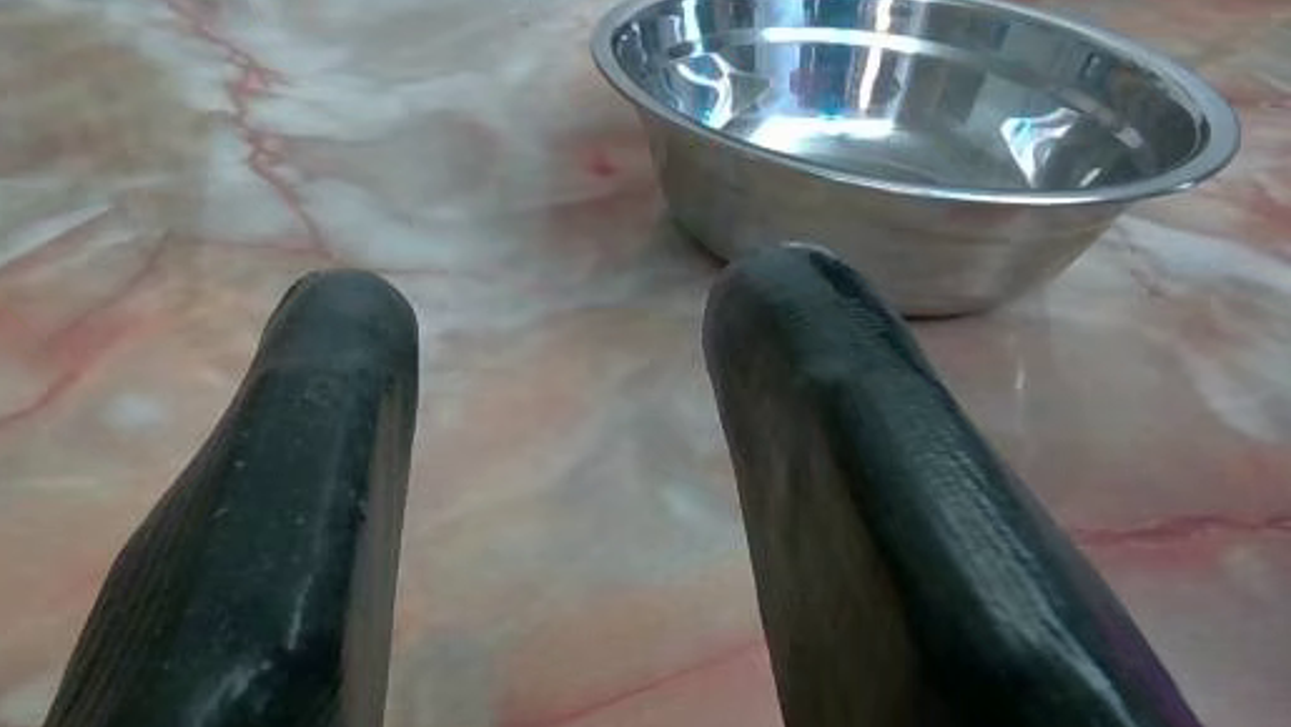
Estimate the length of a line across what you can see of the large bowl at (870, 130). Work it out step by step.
Physical size: about 12.6 cm
Opposite edges: (592, 45), (1121, 208)
Size in the image = sqrt((1121 - 592)^2 + (208 - 45)^2) = 554 px
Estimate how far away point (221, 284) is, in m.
0.255
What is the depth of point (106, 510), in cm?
18.9
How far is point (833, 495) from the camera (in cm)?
7.0
